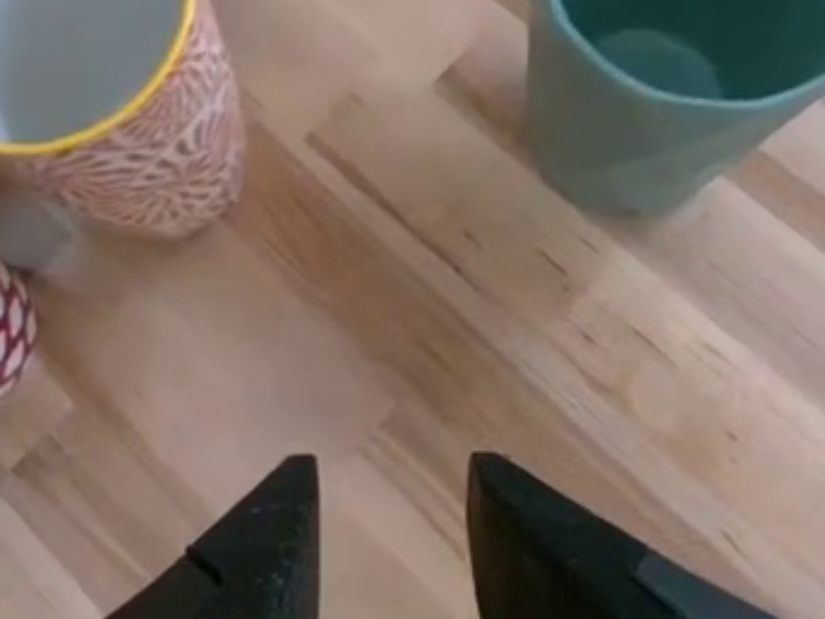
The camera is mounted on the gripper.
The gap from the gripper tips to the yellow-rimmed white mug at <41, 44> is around 200 mm.
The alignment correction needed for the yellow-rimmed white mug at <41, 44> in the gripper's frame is 99 mm to the left and 61 mm up.
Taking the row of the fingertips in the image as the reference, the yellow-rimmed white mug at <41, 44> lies above it.
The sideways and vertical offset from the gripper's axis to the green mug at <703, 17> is 116 mm to the right and 70 mm up.
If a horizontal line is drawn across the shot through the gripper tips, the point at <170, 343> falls above it.
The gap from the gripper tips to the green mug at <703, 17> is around 232 mm.
